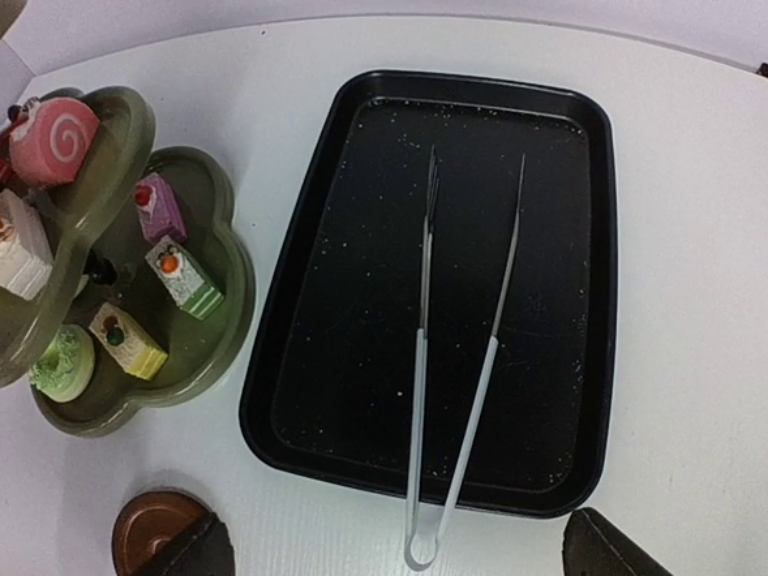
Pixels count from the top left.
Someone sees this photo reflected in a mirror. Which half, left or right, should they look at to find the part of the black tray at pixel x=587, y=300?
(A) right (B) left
B
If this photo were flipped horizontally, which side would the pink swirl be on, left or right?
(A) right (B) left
A
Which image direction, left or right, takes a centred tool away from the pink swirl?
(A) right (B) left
A
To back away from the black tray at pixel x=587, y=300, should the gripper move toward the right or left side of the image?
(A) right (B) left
B
